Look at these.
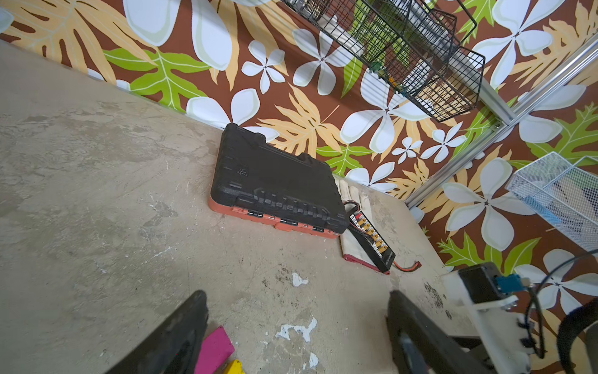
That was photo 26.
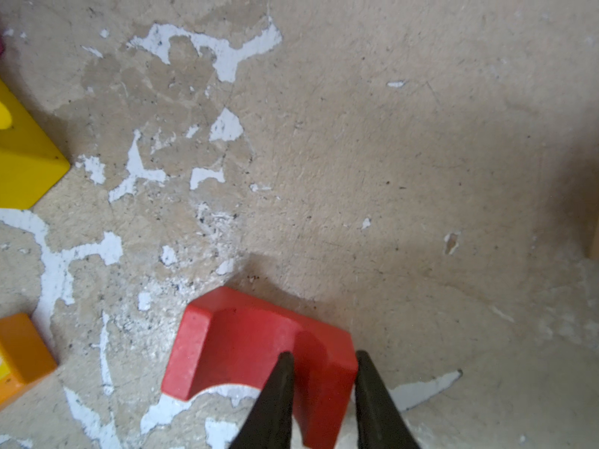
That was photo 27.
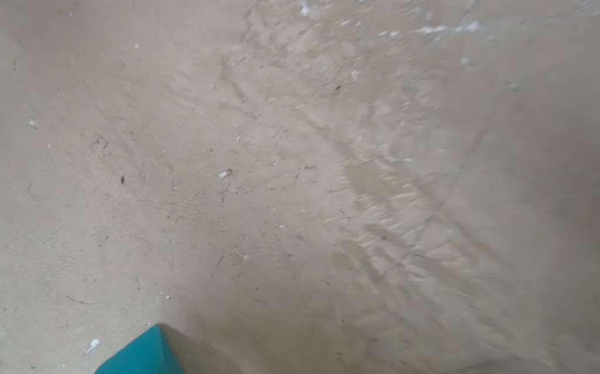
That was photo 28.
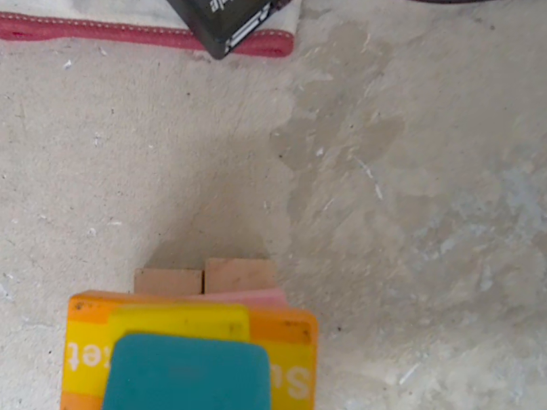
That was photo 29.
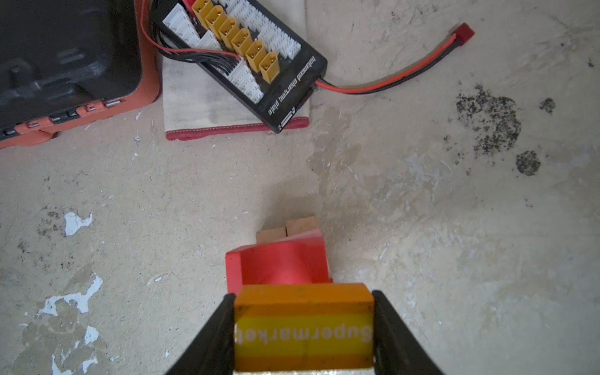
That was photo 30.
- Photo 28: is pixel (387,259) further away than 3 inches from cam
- yes
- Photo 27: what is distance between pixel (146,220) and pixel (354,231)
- Estimated: 3.7 inches.
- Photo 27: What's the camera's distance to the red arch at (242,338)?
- I'd estimate 4.1 inches.
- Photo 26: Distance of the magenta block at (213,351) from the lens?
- The depth is 8.5 inches.
